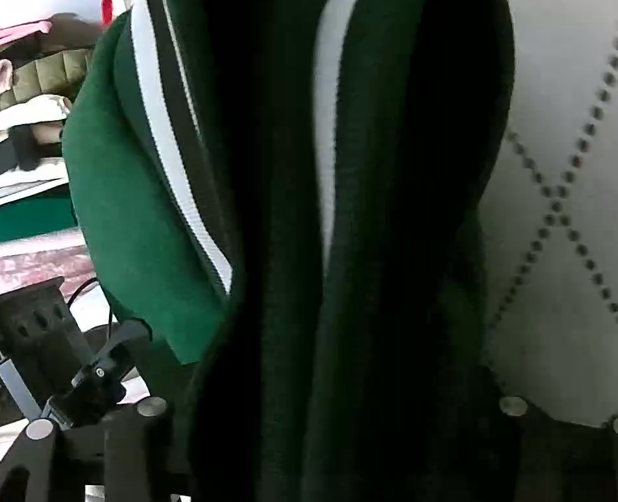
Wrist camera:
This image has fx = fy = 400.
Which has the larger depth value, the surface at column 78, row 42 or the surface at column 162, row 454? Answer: The surface at column 78, row 42
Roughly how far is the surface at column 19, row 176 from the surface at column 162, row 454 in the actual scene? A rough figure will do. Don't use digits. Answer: One hundred sixty-three centimetres
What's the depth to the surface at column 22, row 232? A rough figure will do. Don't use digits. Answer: One hundred thirty centimetres
